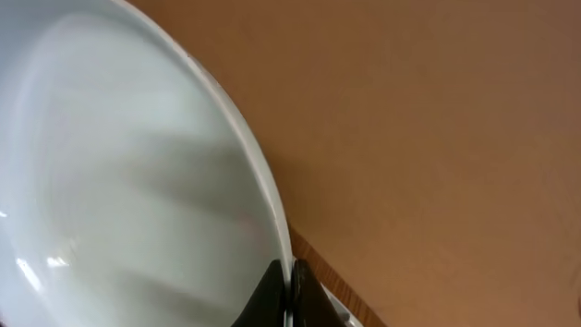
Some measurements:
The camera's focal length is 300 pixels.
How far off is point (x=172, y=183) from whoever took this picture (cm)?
11.2 cm
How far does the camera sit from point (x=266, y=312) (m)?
0.061 m
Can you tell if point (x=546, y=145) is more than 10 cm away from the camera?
yes
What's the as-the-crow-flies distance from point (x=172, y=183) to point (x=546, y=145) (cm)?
31.6 cm
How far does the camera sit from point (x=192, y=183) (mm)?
109 mm
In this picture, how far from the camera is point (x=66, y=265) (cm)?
13.7 cm
